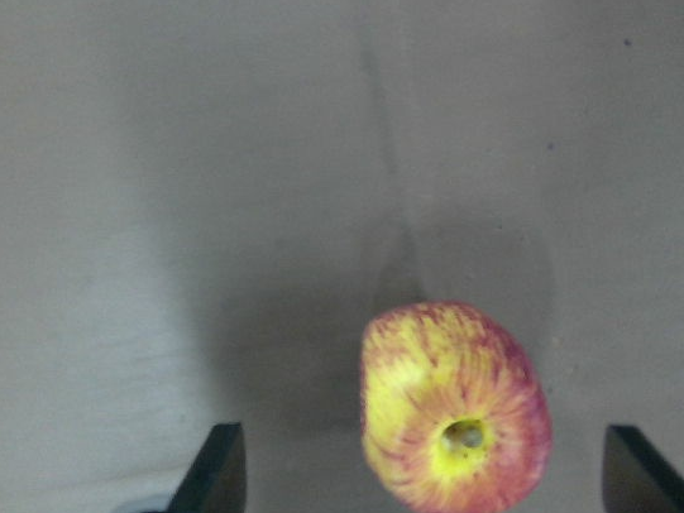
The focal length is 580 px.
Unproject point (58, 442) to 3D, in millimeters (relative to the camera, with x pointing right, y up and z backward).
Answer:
(-127, -84, -270)

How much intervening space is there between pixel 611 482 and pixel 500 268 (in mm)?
125

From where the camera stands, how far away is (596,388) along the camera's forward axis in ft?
0.86

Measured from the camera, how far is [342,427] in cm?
26.6

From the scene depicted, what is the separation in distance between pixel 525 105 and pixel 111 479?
24.8cm

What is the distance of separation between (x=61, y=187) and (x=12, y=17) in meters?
0.07

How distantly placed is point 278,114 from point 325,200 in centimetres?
4.1

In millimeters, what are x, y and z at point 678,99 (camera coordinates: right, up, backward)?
(144, 67, -243)

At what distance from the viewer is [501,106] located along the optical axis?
0.807 feet

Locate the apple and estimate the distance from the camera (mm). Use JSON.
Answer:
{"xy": [455, 410], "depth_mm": 186}

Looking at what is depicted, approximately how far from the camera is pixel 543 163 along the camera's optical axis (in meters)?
0.25

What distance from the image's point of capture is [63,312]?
10.39 inches

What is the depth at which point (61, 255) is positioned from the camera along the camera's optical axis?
260mm

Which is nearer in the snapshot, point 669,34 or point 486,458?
point 486,458

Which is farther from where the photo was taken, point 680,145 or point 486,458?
point 680,145

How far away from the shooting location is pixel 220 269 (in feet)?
0.85

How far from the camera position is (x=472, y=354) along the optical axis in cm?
19.1
